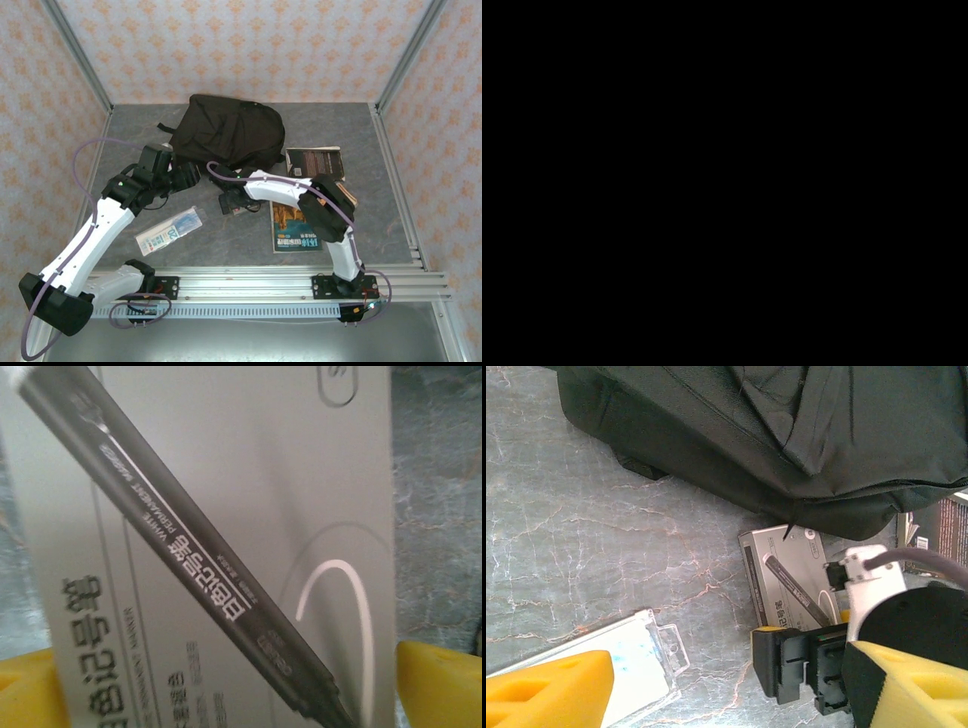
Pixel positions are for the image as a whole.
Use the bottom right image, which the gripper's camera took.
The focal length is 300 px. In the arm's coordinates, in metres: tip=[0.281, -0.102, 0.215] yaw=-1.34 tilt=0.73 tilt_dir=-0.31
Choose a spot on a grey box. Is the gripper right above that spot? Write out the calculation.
Grey box: pixel (772, 592)
Going straight down, the gripper lands at: (638, 618)
Gap right in the image ≈ 0.124 m
Gap up in the image ≈ 0.022 m
Image right, in the arm's axes = (cos(yaw), sin(yaw)) = (cos(-1.34), sin(-1.34)) = (0.229, -0.973)
Image up, in the arm's axes = (-sin(yaw), cos(yaw)) = (0.973, 0.229)
Move = gap right × image right + gap up × image up = 0.124 × (0.229, -0.973) + 0.022 × (0.973, 0.229) = (0.050, -0.116) m
New position = tip + move = (0.281, -0.102) + (0.050, -0.116) = (0.331, -0.218) m
Distance to move = √(0.050² + (-0.116)²) = 0.126 m
Lined up (within 0.02 m)? 0.126 ≥ 0.02, so no
